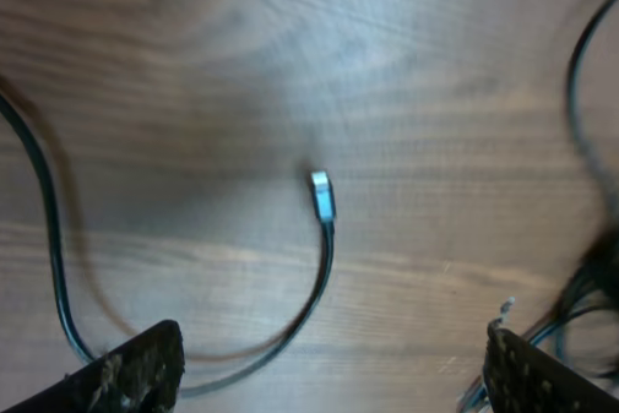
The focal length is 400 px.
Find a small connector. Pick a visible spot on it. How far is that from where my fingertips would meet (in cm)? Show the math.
Where the fingertips would meet: at (335, 345), depth: about 9.5 cm
Small connector: at (320, 180), depth: about 22.2 cm
Ahead = object depth - fingertip depth = 22.2 - 9.5 = 12.7 cm
Right of the fingertips: about -1.0 cm
Down from the fingertips: about -4.7 cm
Distance = sqrt(ahead^2 + right^2 + down^2) = sqrt(12.7^2 + (-1.0)^2 + (-4.7)^2) = 13.6 cm
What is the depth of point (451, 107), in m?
0.228
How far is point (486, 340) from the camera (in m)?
0.311
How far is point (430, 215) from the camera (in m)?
0.253
